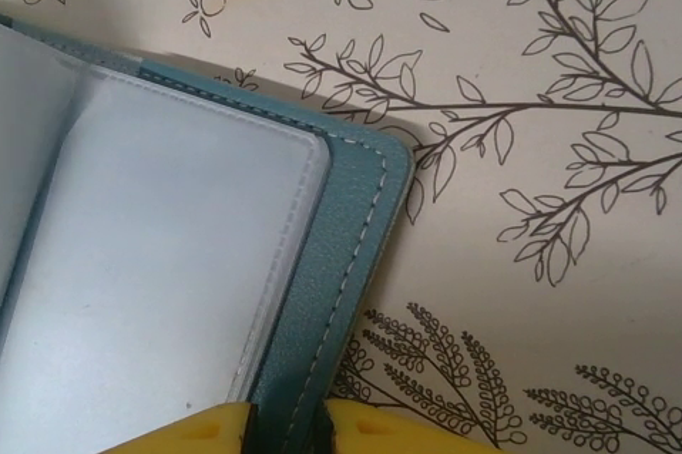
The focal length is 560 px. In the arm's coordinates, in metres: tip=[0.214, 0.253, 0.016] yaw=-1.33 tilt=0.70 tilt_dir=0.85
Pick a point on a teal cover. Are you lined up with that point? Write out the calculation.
Teal cover: pixel (355, 259)
Where the gripper would land if lowered straight down: (287, 426)
Offset right in the picture ≈ 0.013 m
Offset up in the picture ≈ 0.028 m
Picture right, in the arm's axes = (cos(yaw), sin(yaw)) = (cos(-1.33), sin(-1.33)) = (0.238, -0.971)
Picture up, in the arm's axes = (-sin(yaw), cos(yaw)) = (0.971, 0.238)
Move = offset right × picture right + offset up × picture up = 0.013 × (0.238, -0.971) + 0.028 × (0.971, 0.238) = (0.030, -0.006) m
Goal = tip + move = (0.214, 0.253) + (0.030, -0.006) = (0.244, 0.247) m
Length of the move = √(0.030² + (-0.006)²) = 0.031 m
Lined up (within 0.02 m)? 0.031 ≥ 0.02, so no
